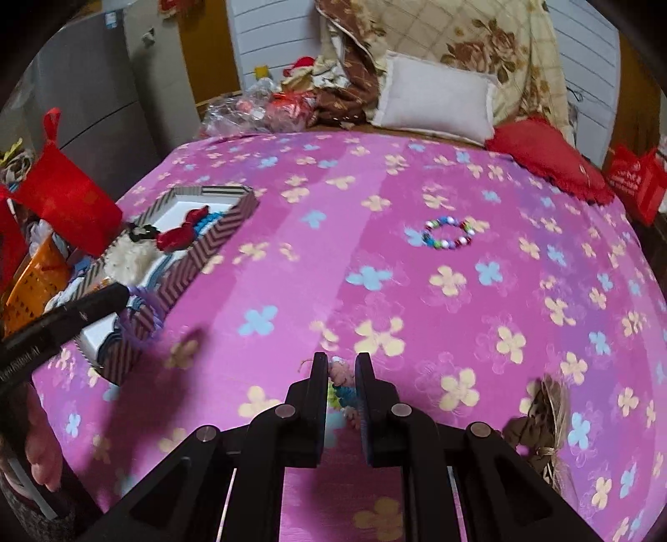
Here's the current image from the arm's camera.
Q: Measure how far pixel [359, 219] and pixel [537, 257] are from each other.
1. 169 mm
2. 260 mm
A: 2
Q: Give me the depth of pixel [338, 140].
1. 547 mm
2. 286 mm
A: 1
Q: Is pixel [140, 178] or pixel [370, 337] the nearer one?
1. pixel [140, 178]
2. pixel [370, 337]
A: 2
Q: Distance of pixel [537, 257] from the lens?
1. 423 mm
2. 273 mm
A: 2
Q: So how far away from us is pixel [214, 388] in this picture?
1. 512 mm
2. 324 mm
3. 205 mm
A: 3
